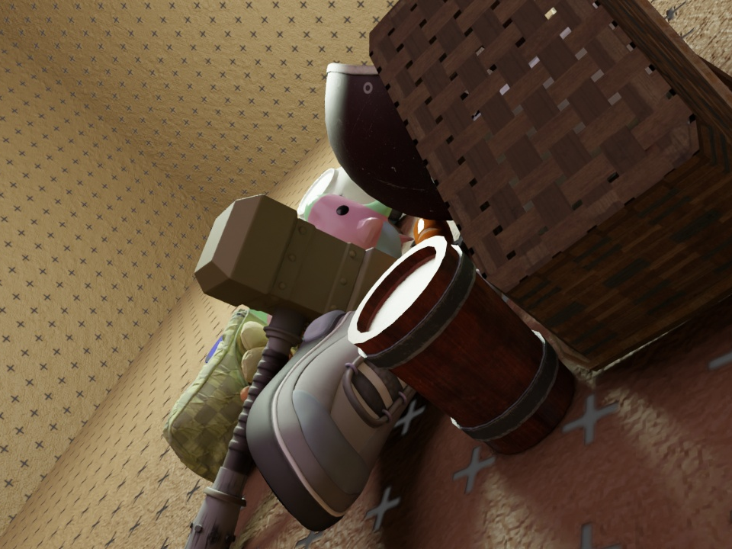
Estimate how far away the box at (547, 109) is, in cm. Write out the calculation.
Opposite edges: (401, 114), (691, 114)
True size across the view ~ 23.8 cm
Apparent size = 691 - 401 = 290 px
Focal length ~ 700 px
Distance = focal length * true size / apparent size = 700 * 23.8 / 290 = 57.4 cm
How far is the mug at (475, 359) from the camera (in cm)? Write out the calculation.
Opposite edges: (384, 272), (546, 436)
True size across the view ~ 13.8 cm
Apparent size = sqrt((546 - 384)**2 + (436 - 272)**2) = 231 px
Distance = focal length * true size / apparent size = 700 * 13.8 / 231 = 41.8 cm
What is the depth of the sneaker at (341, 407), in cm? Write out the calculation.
Opposite edges: (392, 373), (289, 514)
True size across the view ~ 12.0 cm
Apparent size = sqrt((392 - 289)**2 + (514 - 373)**2) = 175 px
Distance = focal length * true size / apparent size = 700 * 12.0 / 175 = 48.0 cm
